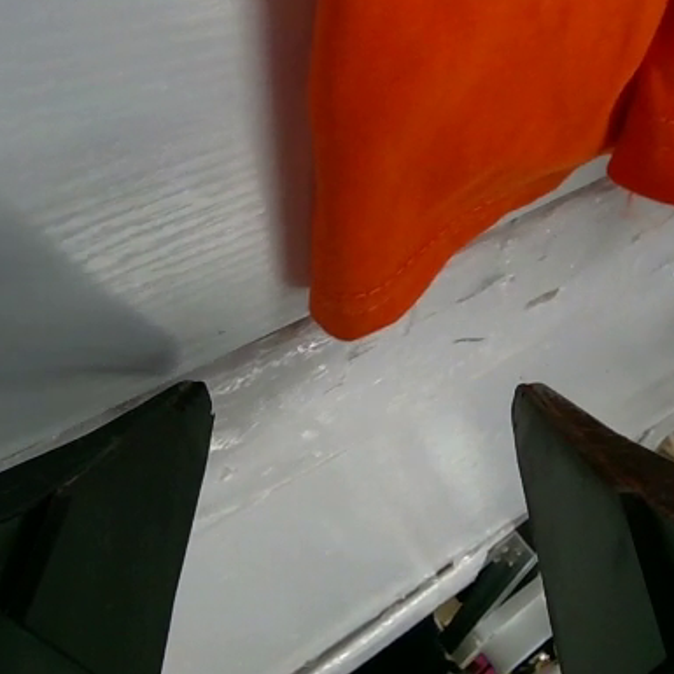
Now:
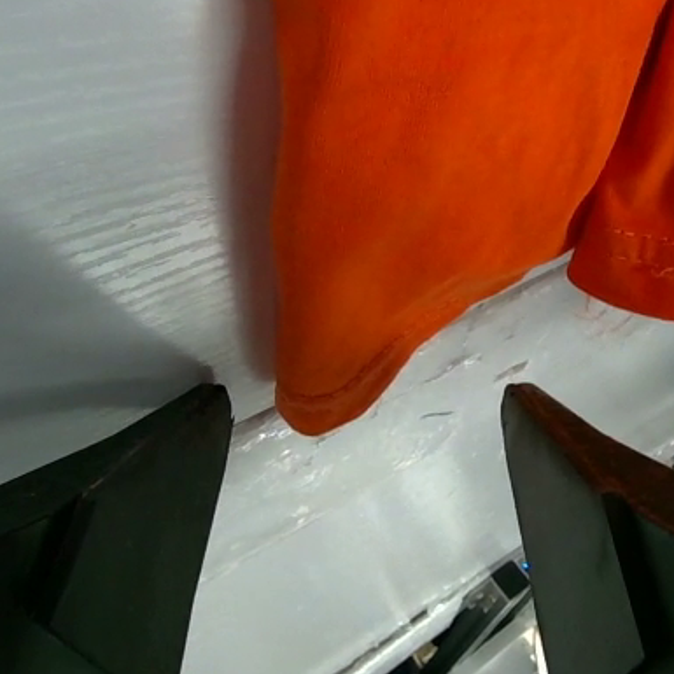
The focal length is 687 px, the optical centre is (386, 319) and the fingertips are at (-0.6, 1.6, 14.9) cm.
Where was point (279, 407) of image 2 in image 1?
[314, 313]
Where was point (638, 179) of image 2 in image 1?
out of view
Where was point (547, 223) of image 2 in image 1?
[588, 109]
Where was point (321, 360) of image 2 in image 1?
[358, 256]
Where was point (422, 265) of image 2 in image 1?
[461, 152]
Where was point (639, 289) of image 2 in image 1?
out of view
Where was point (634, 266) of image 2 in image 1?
out of view
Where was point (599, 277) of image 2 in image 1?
[642, 171]
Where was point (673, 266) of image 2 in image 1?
out of view
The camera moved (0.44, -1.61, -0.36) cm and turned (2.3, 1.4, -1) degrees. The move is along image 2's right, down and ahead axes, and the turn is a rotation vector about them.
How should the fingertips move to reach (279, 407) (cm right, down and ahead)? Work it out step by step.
In image 1: (314, 313)
Lens distortion: small
Corrected for the turn = (314, 313) rotated by (-2.3, -1.4, 1) degrees = (297, 339)
Parallax in y = 339 − 407 = -68 px
Pixels from centre = 339 − 319 = 20 px
Depth = (focal length × move down − pixels from centre × move ahead) / parallax = (687 × (-1.61) − 20 × (-0.36)) / (-68) = (-1106.07 − (-7.2)) / (-68) = -1098.87 / (-68) = 16.2 cm
Right of the camera = (x − centre x) × depth / focal length = (279 − 386) × 16.2 / 687 = -2.5 cm
Down from the camera = (y − centre y) × depth / focal length = (407 − 319) × 16.2 / 687 = 2.1 cm
From the fingertips = (right, down, depth) − fingertips = (-2.5, 2.1, 16.2) − (-0.6, 1.6, 14.9) = (-1.9, 0.5, 1.3) cm
Would the fingertips close on that exact spot? maybe
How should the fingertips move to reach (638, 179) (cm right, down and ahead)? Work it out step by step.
In image 1: out of view, so can't triangulate
Estimated depth ≈ 14.8 cm
Right of the camera = (x − centre x) × depth / focal length = (638 − 386) × 14.8 / 687 = 5.4 cm
Down from the camera = (y − centre y) × depth / focal length = (179 − 319) × 14.8 / 687 = -3.0 cm
From the fingertips = (right, down, depth) − fingertips = (5.4, -3.0, 14.8) − (-0.6, 1.6, 14.9) = (6.0, -4.6, -0.1) cm
Would the fingertips close on that exact spot? no
